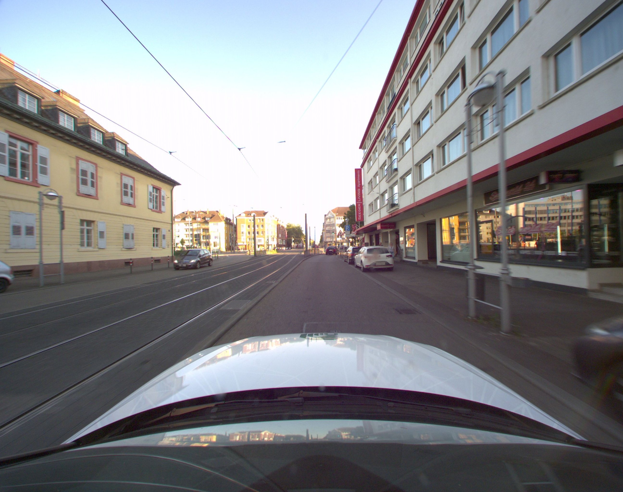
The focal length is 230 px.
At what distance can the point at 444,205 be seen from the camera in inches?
475

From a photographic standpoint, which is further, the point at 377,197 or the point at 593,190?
the point at 377,197

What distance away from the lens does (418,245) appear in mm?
15795

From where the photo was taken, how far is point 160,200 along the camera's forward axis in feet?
79.4

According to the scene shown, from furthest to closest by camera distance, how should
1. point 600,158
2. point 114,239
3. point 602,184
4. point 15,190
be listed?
1. point 114,239
2. point 15,190
3. point 602,184
4. point 600,158

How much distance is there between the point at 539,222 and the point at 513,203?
4.03ft

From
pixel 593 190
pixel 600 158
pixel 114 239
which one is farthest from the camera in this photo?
pixel 114 239

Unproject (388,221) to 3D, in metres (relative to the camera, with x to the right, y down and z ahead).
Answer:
(6.13, -1.94, 19.67)

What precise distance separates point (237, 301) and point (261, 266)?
11.1 metres

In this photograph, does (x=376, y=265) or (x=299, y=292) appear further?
(x=376, y=265)

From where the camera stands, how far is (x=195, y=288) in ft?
27.3

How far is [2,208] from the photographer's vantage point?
39.8 feet

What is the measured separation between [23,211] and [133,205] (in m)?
7.94

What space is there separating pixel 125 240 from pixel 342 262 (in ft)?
60.9

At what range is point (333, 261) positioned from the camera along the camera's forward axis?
71.5ft

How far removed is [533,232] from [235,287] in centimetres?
995

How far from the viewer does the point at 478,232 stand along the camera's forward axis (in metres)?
9.75

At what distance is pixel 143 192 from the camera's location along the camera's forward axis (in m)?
21.9

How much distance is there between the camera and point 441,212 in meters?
12.4

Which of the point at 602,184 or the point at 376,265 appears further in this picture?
the point at 376,265

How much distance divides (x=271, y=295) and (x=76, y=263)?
667 inches

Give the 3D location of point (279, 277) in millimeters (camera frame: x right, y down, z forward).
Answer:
(-1708, 1523, 10847)

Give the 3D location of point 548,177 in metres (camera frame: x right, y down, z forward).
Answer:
(5.83, -1.66, 5.86)
